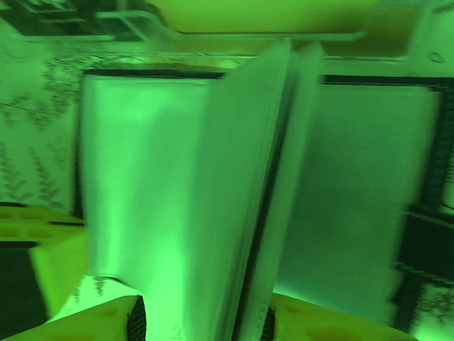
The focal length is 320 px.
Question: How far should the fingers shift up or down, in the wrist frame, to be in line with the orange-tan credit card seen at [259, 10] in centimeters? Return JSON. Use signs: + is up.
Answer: {"up_cm": 8.1}

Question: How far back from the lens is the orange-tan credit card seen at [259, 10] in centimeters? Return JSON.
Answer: {"estimate_cm": 10.2}

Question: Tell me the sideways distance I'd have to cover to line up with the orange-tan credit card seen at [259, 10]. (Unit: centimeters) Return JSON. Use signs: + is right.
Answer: {"right_cm": 2.0}

